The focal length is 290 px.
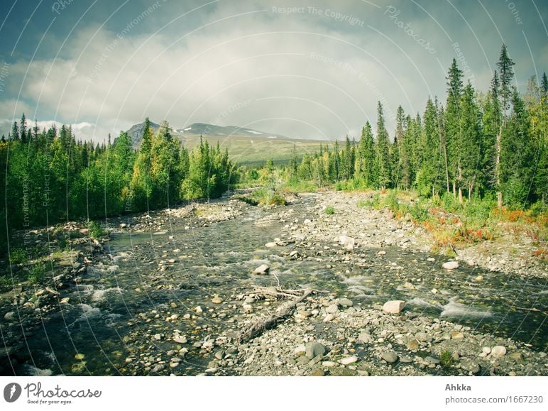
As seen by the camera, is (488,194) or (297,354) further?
(488,194)

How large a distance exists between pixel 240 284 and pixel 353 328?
16.3 feet

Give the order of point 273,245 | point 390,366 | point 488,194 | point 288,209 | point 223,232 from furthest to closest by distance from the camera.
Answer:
point 288,209 > point 488,194 > point 223,232 > point 273,245 > point 390,366

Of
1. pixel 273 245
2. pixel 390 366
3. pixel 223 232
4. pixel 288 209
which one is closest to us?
pixel 390 366

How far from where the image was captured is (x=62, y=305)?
9354 millimetres

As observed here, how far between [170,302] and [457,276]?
441 inches

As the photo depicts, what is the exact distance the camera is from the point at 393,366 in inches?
231

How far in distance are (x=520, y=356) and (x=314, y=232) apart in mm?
14259

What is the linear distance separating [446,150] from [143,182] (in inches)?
1406

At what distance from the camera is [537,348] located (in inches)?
258

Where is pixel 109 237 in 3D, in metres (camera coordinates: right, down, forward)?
(-11.88, 2.32, 20.59)

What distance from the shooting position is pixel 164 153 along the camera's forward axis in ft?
123

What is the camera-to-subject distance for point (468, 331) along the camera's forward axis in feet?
23.7

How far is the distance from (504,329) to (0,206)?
799 inches

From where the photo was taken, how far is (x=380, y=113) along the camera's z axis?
5413cm

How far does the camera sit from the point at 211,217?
29684 mm

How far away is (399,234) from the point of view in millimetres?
18225

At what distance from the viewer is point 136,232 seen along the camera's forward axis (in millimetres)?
22671

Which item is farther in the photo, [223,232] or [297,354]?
[223,232]

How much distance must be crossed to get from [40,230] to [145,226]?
23.3 ft

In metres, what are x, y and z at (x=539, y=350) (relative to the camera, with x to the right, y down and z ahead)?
(6.00, 3.27, 6.46)

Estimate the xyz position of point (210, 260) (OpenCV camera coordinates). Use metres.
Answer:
(-3.27, 2.81, 14.64)
